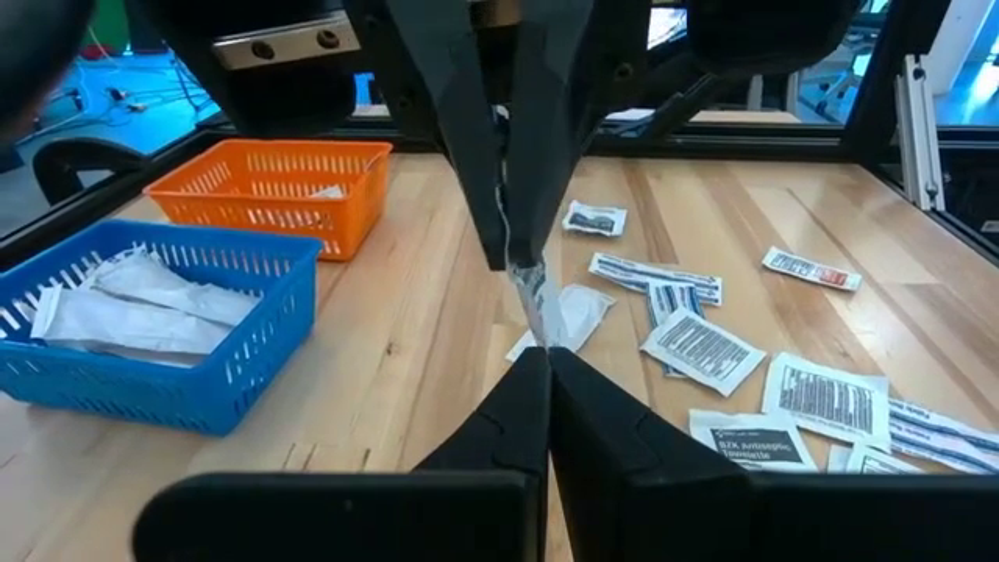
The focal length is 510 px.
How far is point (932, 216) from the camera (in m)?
0.444
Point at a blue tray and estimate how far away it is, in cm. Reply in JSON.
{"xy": [195, 398], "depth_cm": 22.7}
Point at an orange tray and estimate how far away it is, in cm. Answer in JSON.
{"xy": [320, 200], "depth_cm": 35.0}
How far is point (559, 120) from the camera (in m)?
0.121
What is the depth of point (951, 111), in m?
2.921
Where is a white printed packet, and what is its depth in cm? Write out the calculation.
Location: (689, 342)
Edge pixels: (660, 327), (746, 376)
Span in the image = sqrt((746 - 660)^2 + (376 - 327)^2) = 99 px
True span ≈ 5.6 cm
Depth = focal length * true span / span in the image = 510 * 5.6 / 99 = 28.8 cm
